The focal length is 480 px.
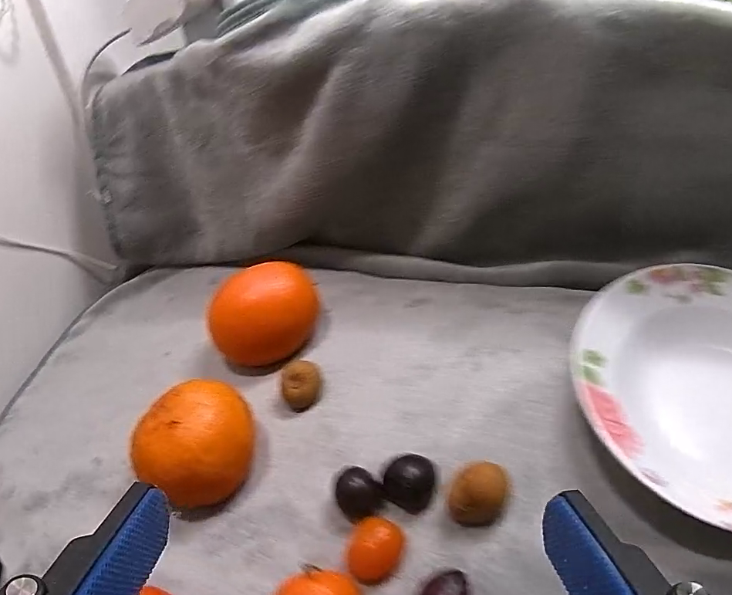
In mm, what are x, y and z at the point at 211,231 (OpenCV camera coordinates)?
(-135, -60, 403)

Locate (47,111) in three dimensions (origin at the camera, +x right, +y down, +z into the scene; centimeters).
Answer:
(-30.8, -19.6, 36.7)

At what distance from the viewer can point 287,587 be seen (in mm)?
159

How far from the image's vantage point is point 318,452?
0.242 metres

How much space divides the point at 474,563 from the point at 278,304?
0.185 metres

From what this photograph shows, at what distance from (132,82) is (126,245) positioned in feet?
0.505

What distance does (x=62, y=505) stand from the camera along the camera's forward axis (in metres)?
0.238

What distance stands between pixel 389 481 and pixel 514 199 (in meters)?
0.191

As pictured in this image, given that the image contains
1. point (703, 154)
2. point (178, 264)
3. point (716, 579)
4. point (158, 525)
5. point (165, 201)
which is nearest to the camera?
point (158, 525)

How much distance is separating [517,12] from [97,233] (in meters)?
0.436

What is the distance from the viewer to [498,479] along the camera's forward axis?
0.612 ft

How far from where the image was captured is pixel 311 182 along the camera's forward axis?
326 mm

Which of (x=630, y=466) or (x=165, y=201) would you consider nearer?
(x=630, y=466)

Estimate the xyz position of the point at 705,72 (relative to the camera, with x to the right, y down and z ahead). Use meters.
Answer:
(0.187, -0.133, 0.192)

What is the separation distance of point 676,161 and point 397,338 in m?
0.209

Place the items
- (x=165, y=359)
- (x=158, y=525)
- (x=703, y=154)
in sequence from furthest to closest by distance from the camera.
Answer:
1. (x=165, y=359)
2. (x=703, y=154)
3. (x=158, y=525)

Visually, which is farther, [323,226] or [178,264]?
[178,264]

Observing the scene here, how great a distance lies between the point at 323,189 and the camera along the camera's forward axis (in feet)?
1.082

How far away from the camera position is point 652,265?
28.1cm

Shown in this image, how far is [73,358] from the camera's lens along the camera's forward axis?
36.7cm

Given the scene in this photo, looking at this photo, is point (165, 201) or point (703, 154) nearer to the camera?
point (703, 154)

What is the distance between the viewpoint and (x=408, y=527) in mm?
197

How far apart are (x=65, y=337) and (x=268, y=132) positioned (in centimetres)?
27.9
